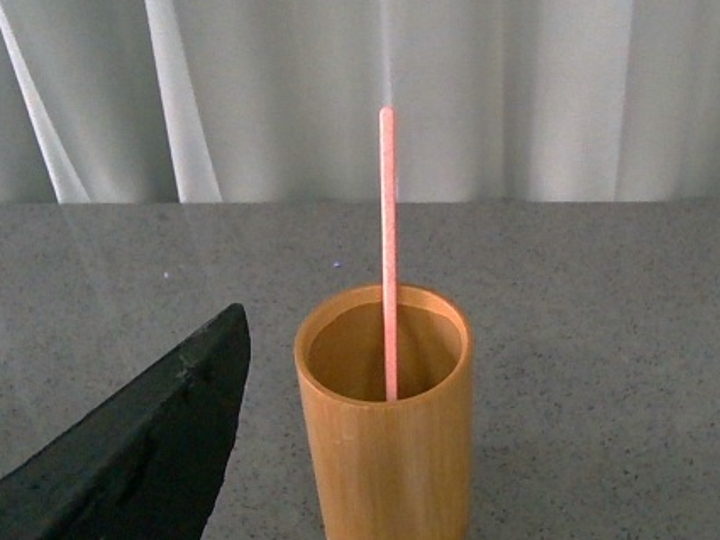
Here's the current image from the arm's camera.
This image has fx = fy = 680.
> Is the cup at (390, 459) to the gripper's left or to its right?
Left
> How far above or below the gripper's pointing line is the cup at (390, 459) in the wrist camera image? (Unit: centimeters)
Down: 18.6cm
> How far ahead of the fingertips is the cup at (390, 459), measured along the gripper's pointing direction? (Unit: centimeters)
11.5cm
